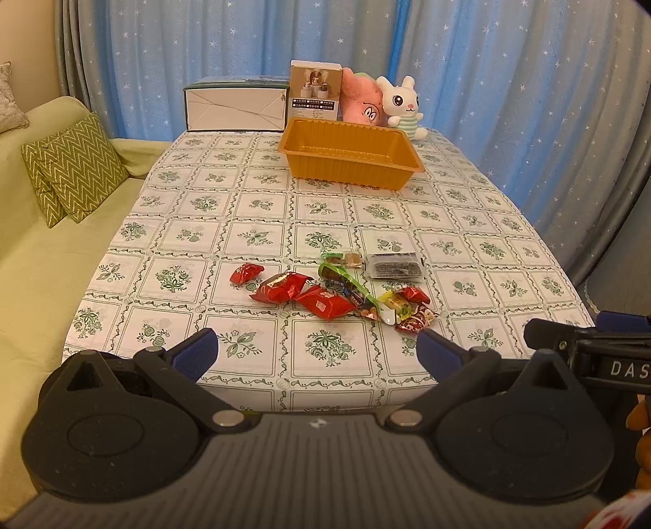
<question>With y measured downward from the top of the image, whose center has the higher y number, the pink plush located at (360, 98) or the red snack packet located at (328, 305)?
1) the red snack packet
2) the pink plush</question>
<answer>1</answer>
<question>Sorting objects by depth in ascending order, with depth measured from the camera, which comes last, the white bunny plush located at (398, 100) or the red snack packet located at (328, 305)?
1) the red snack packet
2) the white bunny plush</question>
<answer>2</answer>
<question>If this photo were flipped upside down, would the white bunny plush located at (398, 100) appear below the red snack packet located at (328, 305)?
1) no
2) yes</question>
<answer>2</answer>
